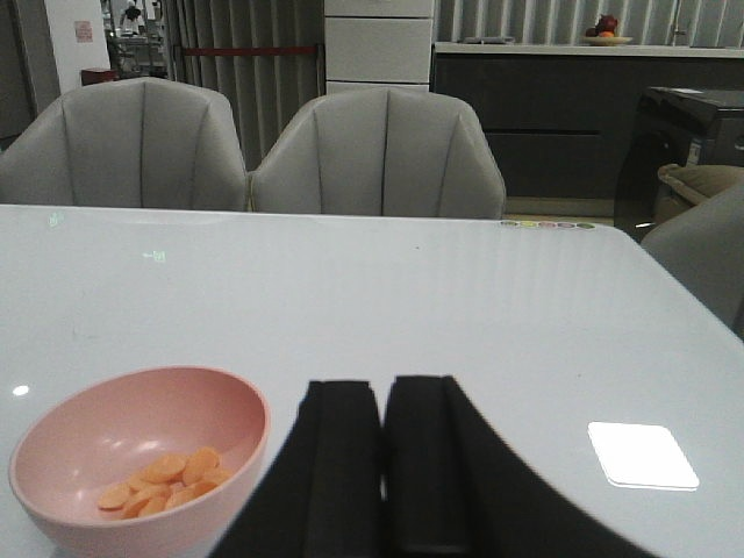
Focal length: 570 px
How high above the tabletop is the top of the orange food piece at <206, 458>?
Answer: 2.1 cm
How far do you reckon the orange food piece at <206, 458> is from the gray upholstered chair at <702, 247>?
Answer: 65.3 cm
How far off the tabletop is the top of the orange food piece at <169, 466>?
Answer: 1.8 cm
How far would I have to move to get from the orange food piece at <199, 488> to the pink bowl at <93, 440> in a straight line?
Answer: 6.7 cm
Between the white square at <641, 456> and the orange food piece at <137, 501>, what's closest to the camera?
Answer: the orange food piece
